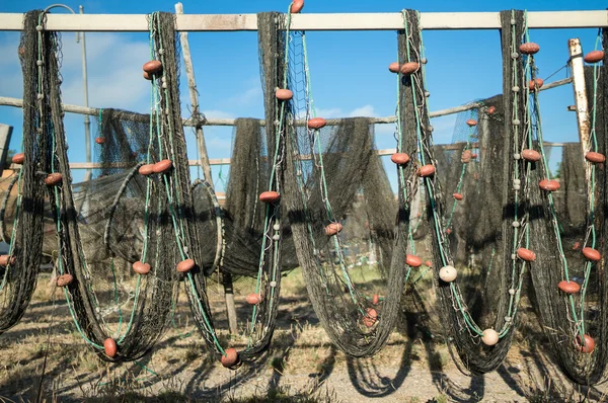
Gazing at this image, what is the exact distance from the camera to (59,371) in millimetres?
4656

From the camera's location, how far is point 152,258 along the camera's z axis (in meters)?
3.46

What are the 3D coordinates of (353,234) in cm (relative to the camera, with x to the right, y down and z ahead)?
(53, 36, 548)

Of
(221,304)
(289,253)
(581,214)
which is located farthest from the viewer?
(221,304)

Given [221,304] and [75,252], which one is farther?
[221,304]

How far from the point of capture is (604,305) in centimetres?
313

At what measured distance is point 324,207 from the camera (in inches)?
143

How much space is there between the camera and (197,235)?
9.98 feet

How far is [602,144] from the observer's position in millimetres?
3264

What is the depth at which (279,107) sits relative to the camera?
302 cm

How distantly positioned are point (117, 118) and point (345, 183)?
2510mm

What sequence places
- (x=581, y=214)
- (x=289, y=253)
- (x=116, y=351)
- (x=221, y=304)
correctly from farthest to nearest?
(x=221, y=304)
(x=581, y=214)
(x=289, y=253)
(x=116, y=351)

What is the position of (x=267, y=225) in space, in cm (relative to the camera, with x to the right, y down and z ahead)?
(-22, 14, 305)

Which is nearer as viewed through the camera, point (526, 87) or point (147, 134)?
point (526, 87)

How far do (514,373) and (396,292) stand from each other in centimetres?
217

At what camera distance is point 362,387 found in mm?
4184

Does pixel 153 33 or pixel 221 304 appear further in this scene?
pixel 221 304

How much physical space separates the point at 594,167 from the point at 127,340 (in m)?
3.12

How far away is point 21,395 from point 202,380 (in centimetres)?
138

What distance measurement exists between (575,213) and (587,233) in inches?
132

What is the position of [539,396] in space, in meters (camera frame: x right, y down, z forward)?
(1.76, 1.45, 3.77)

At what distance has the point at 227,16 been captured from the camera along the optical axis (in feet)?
10.1

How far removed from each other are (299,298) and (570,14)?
19.3ft
